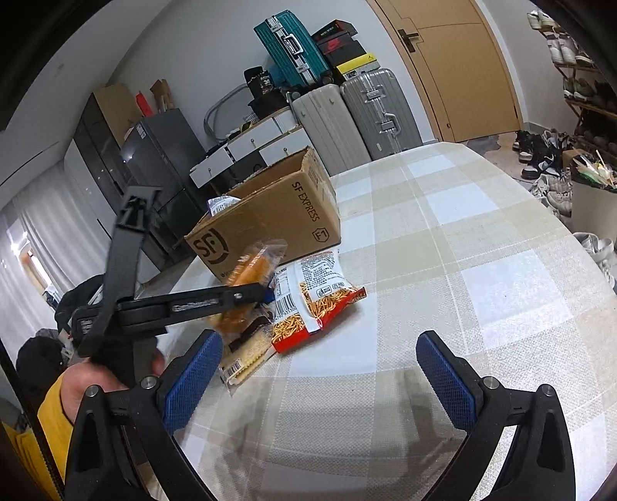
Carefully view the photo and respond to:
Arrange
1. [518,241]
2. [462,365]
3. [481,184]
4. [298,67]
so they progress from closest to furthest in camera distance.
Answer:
1. [462,365]
2. [518,241]
3. [481,184]
4. [298,67]

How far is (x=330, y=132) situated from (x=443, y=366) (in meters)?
1.51

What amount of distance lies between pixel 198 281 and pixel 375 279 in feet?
1.25

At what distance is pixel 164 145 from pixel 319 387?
7.146 ft

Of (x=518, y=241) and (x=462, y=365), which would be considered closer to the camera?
(x=462, y=365)

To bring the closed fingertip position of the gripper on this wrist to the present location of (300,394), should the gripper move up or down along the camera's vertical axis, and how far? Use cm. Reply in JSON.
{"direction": "down", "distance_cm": 5.7}

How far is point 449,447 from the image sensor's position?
84 mm

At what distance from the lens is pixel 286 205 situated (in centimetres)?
26.1

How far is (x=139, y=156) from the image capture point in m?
1.50

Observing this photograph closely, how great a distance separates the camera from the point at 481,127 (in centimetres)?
145.7

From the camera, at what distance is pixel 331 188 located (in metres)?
0.36

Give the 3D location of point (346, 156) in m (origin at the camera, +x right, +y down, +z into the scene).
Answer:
(0.174, -0.714, 1.401)

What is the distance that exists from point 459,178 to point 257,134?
58.04 inches

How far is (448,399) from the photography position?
2.79 inches

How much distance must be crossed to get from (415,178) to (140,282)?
3.76 meters

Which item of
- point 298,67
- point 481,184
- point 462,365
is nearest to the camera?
point 462,365

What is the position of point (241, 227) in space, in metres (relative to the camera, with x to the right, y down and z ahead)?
(-0.098, -0.050, 0.283)

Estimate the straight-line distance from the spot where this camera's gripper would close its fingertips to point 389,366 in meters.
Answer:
0.06

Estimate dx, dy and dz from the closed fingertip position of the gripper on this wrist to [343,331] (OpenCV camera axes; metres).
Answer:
(0.018, 0.015, 0.057)

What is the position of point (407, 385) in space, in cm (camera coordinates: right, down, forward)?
(5.5, 7.4, 12.7)

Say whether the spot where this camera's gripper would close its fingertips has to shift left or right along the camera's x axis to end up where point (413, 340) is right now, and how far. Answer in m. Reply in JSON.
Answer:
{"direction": "right", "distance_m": 0.064}

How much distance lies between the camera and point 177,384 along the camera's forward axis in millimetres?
65

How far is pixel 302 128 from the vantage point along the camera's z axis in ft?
4.34

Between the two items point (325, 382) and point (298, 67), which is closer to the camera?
point (325, 382)

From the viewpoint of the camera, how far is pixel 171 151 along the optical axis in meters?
1.55

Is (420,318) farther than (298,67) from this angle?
No

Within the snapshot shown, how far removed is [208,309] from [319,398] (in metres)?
0.10
